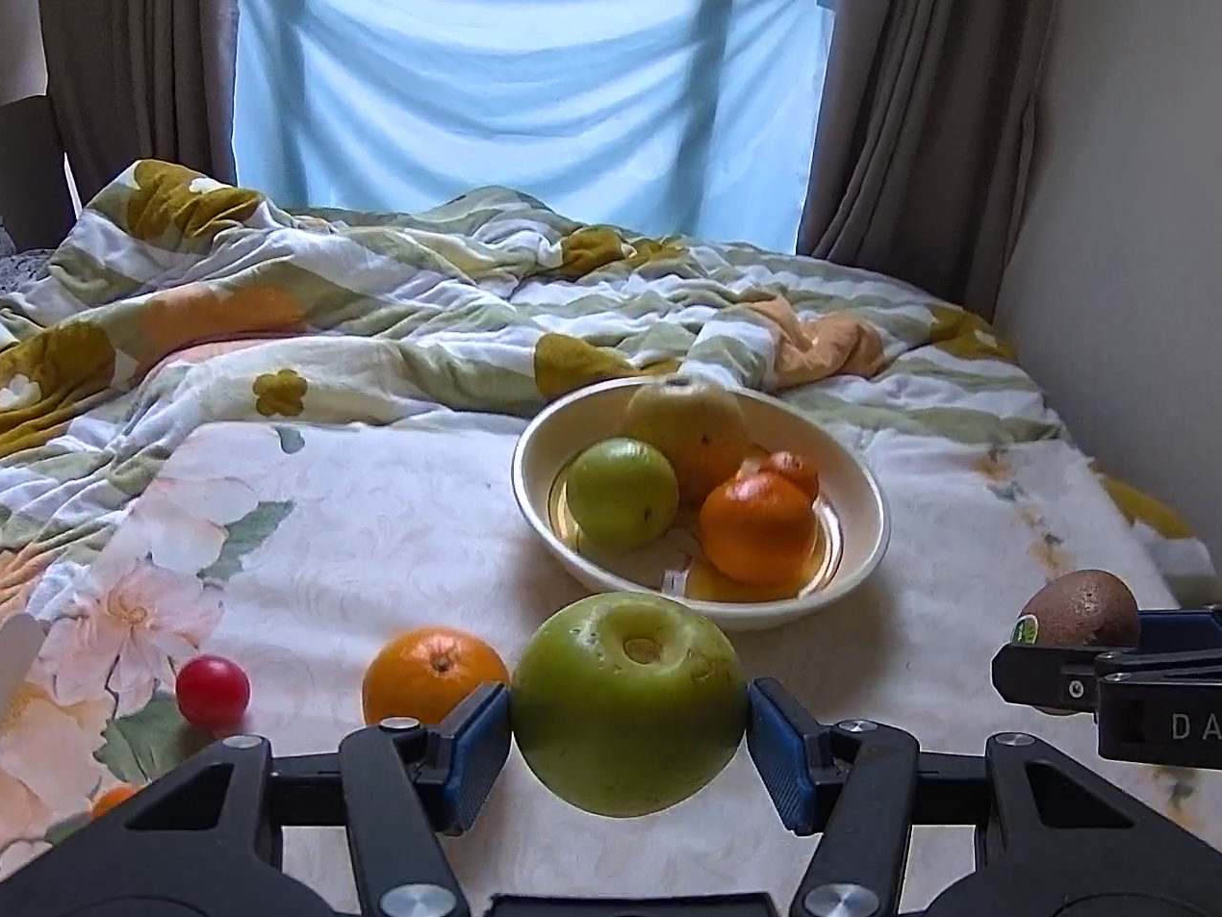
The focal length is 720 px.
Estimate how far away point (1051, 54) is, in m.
0.96
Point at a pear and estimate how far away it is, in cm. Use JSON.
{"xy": [689, 429], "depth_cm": 34.8}
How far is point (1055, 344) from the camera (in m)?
1.09
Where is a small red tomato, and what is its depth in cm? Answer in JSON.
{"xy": [213, 689], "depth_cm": 24.0}
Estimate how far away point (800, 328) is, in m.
0.93
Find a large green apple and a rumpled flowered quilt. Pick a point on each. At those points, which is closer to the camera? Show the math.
Large green apple: at (628, 702), depth ~ 12.4 cm
Rumpled flowered quilt: at (244, 314), depth ~ 78.3 cm
Compare the depths: 12.4 < 78.3
Closer: large green apple
